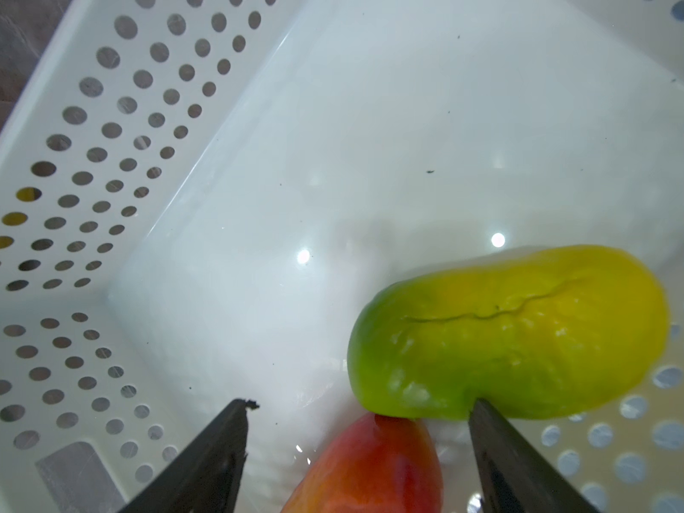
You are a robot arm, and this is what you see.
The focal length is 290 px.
fingertip-to-white basket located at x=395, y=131 displacement - right by 1.8 centimetres, up by 7.2 centimetres, forward by 11.0 centimetres
